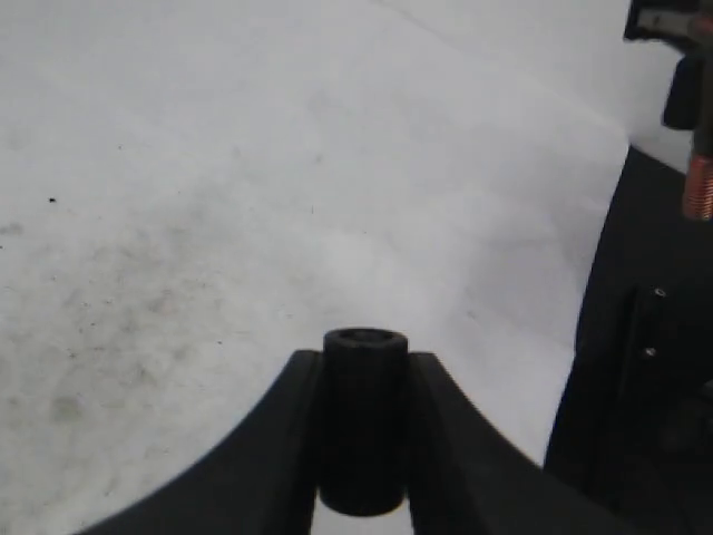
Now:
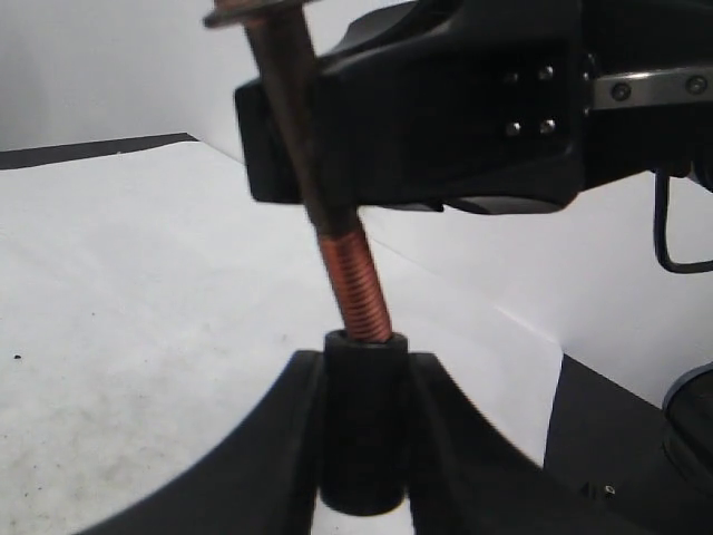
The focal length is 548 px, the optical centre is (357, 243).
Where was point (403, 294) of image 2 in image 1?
[450, 96]
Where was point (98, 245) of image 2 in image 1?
[113, 69]
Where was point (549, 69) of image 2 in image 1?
moved
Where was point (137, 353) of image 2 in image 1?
[169, 187]
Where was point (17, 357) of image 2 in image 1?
[51, 200]
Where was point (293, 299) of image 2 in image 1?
[326, 113]
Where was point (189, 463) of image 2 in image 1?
[231, 291]
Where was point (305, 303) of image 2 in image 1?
[340, 117]
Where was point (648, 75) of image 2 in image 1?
moved
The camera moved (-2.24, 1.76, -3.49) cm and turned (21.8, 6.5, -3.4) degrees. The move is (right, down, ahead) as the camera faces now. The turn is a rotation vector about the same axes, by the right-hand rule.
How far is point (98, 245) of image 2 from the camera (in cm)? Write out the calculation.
Match in image 1: (113, 69)
Lens distortion: small
With the camera's turn undone = (113, 69) rotated by (-21.8, -6.5, 3.4) degrees = (54, 264)
Shift in x = 54 - 98 = -44 px
Pixels from centre = 54 - 357 = -303 px
Depth = (focal length * move right - pixels from centre * move ahead) / shift = (548 * (-2.24) - (-303) * (-3.49)) / (-44) = (-1227.52 - 1057.47) / (-44) = -2284.99 / (-44) = 51.9 cm
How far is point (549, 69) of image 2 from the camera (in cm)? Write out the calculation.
Match in image 1: it moved, so can't triangulate
Estimated depth ~ 11.1 cm
